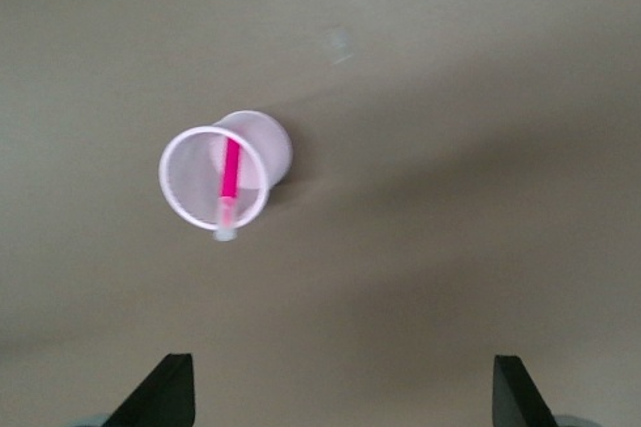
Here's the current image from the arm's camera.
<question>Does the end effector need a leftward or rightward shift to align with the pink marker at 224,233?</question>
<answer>left</answer>
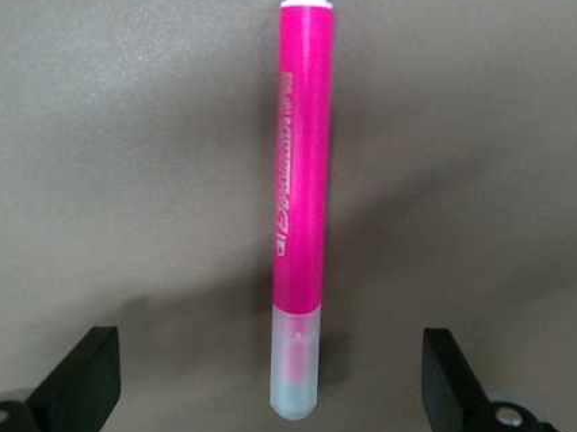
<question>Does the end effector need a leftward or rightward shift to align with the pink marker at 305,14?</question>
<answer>right</answer>
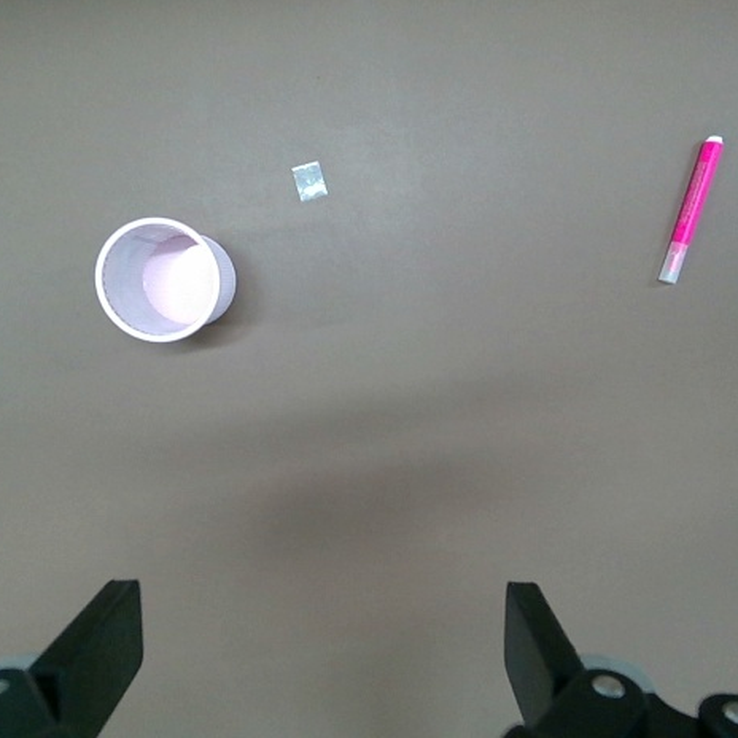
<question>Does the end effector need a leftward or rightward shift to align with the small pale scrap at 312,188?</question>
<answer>left</answer>
